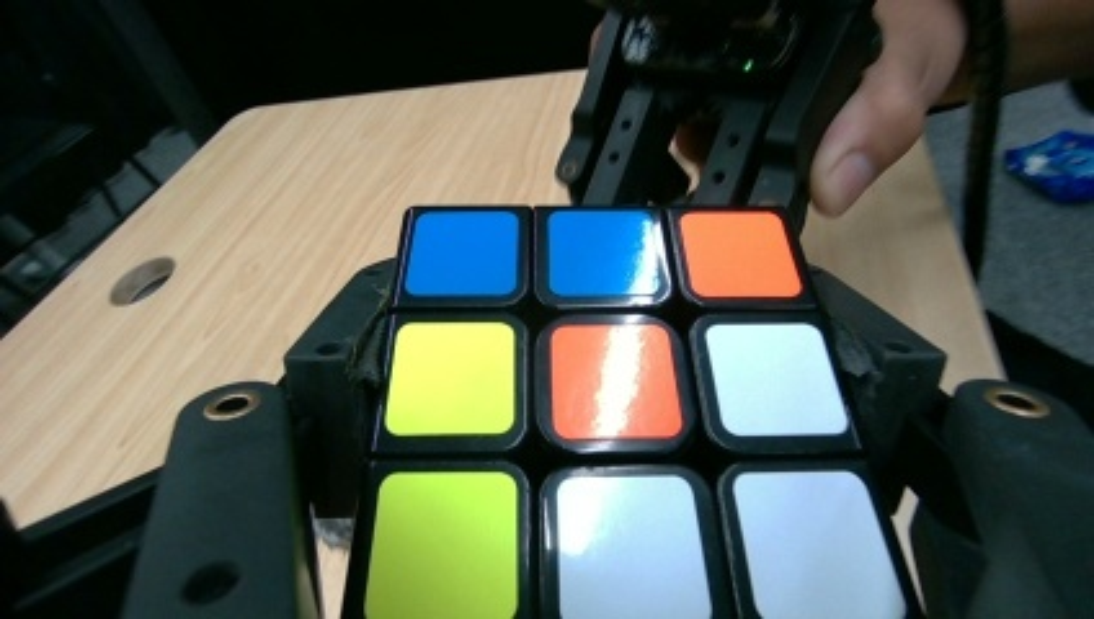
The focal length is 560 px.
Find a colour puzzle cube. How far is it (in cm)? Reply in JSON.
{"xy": [617, 473], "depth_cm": 6.7}
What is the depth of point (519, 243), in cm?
8.7
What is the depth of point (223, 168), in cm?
50.4
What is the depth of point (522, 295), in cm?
8.2
